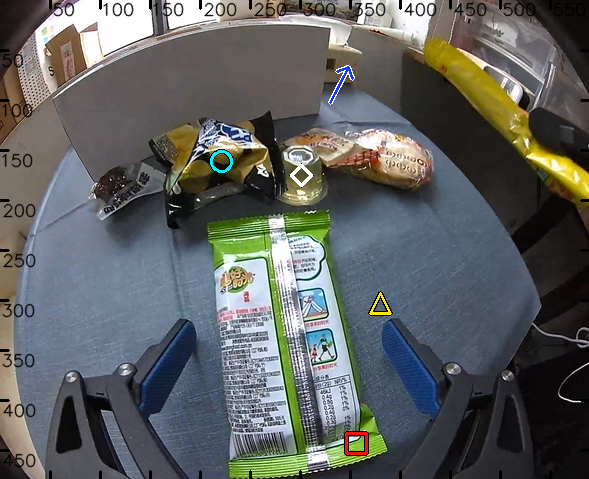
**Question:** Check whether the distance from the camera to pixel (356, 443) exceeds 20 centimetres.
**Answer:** No

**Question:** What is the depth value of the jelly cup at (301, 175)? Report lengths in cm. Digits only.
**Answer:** 15.2

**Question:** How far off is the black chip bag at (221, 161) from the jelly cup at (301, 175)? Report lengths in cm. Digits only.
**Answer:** 5.6

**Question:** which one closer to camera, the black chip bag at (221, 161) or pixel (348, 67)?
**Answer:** black chip bag at (221, 161)

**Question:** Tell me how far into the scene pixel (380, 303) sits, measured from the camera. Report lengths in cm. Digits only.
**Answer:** 13.1

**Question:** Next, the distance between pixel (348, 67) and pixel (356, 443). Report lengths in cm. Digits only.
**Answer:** 49.2

